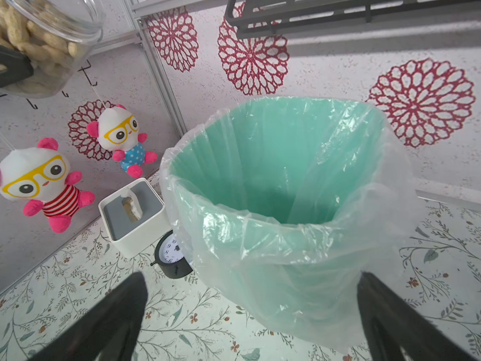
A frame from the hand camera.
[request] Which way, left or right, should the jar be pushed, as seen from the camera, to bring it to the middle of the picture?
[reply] Right
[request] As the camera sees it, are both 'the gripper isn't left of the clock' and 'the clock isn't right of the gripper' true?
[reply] Yes
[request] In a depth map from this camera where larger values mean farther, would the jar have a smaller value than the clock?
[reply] Yes
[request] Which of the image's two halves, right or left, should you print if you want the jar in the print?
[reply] Left
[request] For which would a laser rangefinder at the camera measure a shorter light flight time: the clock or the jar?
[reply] The jar
